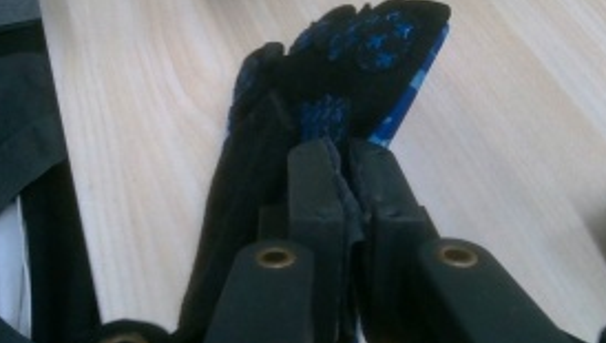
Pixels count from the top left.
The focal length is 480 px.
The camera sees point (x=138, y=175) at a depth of 18 centimetres.
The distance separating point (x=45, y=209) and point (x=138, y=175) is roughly 12 centimetres.
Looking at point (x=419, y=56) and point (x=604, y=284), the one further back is point (x=604, y=284).
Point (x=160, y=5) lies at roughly 22 centimetres from the camera.
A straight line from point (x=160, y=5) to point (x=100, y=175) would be 9 centimetres long.
